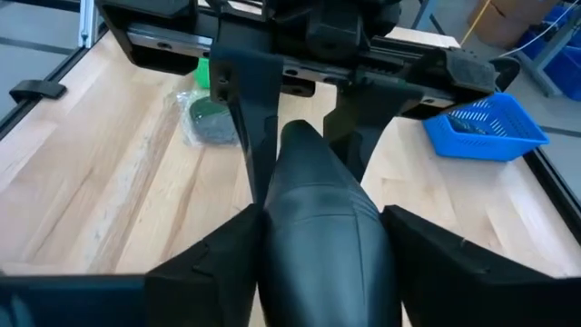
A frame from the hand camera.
Of the point at column 94, row 269 and the point at column 303, row 146, the camera is closer to the point at column 303, row 146.
The camera sees the point at column 161, row 258 at a depth of 28.5 centimetres.
Between the point at column 30, row 203 and the point at column 352, row 293, the one more in the foreground is the point at column 352, row 293.
The point at column 65, row 79 is at a depth of 42.7 centimetres.
The camera is separated from the point at column 429, row 275 by 7.3 centimetres.
distance from the point at column 303, row 146 to the point at column 65, row 79 is roughly 47.1 centimetres
Between the point at column 94, row 269 and the point at column 352, row 293, the distance is 28.6 centimetres.
